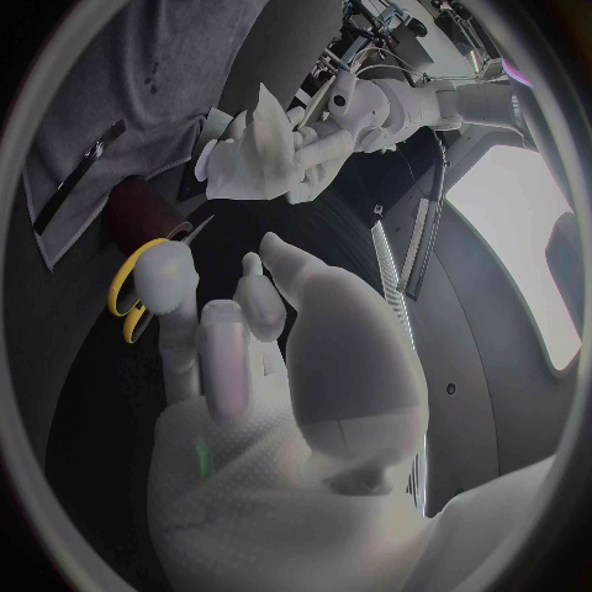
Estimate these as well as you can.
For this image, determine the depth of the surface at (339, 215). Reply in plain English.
The depth of the surface at (339, 215) is 1.76 m.

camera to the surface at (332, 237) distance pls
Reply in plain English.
The estimated depth of the surface at (332, 237) from the camera is 1.46 m.

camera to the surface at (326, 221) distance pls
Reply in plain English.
Seen from the camera, the surface at (326, 221) lies at a depth of 1.51 m.

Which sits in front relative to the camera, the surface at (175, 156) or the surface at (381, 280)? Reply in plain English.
Comparing the surface at (175, 156) with the surface at (381, 280), the nearer to the camera is the surface at (175, 156).

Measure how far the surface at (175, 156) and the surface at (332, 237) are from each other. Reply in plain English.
The distance separating the surface at (175, 156) and the surface at (332, 237) is roughly 1.40 m.

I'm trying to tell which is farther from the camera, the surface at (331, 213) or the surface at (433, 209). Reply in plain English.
As for the surface at (331, 213) and the surface at (433, 209), the farther away is the surface at (331, 213).

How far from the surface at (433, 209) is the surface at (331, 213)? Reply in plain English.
The estimated distance from the surface at (433, 209) to the surface at (331, 213) is 1.24 m.

